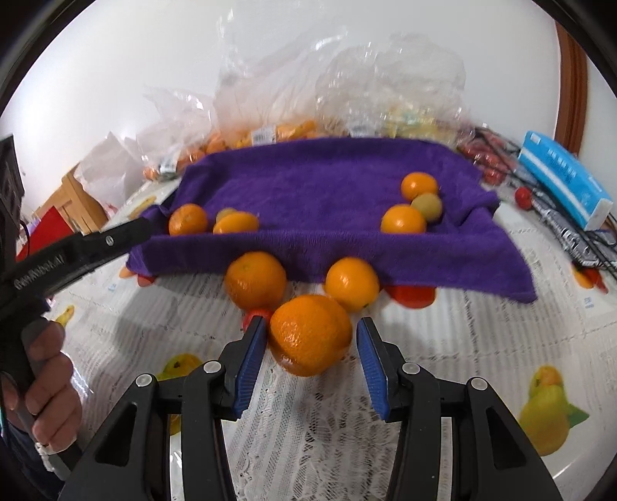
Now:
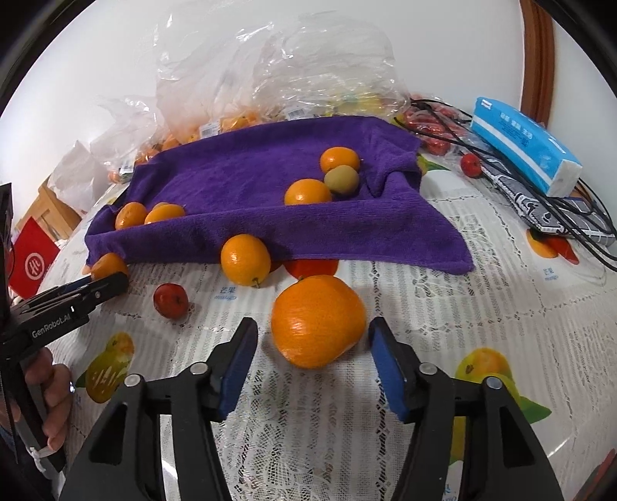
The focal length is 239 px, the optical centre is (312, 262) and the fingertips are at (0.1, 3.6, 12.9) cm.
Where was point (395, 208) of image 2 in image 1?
[491, 244]
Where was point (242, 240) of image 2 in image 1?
[352, 263]
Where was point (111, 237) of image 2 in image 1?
[170, 242]
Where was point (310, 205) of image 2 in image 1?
[421, 235]
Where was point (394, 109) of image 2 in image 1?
[461, 139]
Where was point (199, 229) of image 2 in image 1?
[297, 246]
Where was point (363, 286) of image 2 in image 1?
[458, 313]
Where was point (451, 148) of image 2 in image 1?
[505, 180]
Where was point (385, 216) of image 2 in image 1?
[482, 251]
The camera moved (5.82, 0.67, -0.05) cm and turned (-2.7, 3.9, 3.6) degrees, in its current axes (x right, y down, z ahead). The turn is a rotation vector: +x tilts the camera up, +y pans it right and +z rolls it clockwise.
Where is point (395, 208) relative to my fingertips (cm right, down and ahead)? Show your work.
Match in image 1: (491, 244)
Lens distortion: too large to triangulate
Depth: about 12.8 cm
Right of the camera: about 4.7 cm
Down from the camera: about -3.1 cm
Offset = (right, down, depth) - fingertips = (4.7, -3.1, 12.8) - (0.1, 3.6, 12.9) = (4.6, -6.7, -0.1) cm
Is that point where the fingertips would close? no
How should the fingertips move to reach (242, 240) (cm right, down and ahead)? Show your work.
Match in image 1: (352, 263)
Lens distortion: small
Corrected for the turn = (352, 263) rotated by (2.7, -3.9, -3.6) degrees = (335, 250)
Disparity in x = 335 - 242 = 93 px
Pixels from centre = 335 - 312 = 23 px
Depth = (focal length * move right - pixels from centre * move ahead) / disparity = (239 * 5.82 - 23 * (-0.05)) / 93 = (1390.98 - (-1.15)) / 93 = 1392.13 / 93 = 15.0 cm
Right of the camera: about -4.6 cm
Down from the camera: about -1.5 cm
Offset = (right, down, depth) - fingertips = (-4.6, -1.5, 15.0) - (0.1, 3.6, 12.9) = (-4.7, -5.1, 2.1) cm
Is that point where the fingertips would close? no
